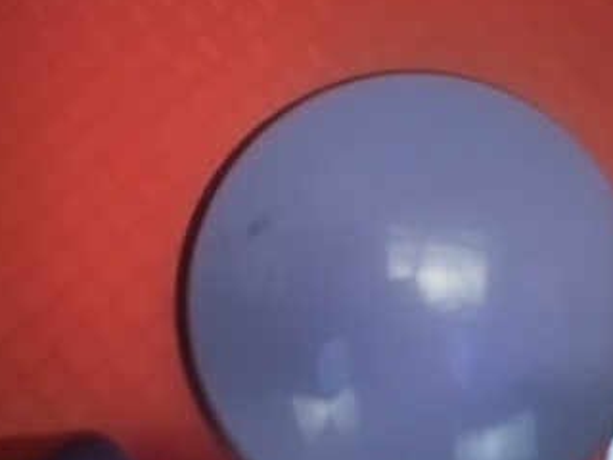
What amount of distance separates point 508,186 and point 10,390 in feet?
0.344

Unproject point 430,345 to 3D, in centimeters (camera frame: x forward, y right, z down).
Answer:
(9.0, 1.8, 1.7)

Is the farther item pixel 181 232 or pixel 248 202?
pixel 181 232

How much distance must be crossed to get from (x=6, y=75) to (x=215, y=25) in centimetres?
4.6

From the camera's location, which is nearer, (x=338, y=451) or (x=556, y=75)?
(x=338, y=451)

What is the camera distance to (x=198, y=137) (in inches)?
5.27

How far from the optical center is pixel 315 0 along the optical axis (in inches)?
5.34

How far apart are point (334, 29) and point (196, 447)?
90 mm

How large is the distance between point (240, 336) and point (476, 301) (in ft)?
0.115

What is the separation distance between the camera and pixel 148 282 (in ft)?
0.430

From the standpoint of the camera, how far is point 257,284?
0.310ft

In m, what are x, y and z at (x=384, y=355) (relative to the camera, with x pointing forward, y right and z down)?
(0.090, 0.011, 0.018)

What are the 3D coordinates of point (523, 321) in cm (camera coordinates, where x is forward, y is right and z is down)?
(8.9, 3.2, 1.3)

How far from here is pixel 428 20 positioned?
13.3cm

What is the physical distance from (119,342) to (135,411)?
0.046ft

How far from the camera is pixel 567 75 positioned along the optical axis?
0.128 meters

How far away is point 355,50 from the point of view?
0.437ft

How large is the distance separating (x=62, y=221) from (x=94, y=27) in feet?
0.137

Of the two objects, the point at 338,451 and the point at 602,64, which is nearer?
the point at 338,451

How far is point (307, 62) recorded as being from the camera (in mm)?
134

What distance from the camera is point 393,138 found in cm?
9.6
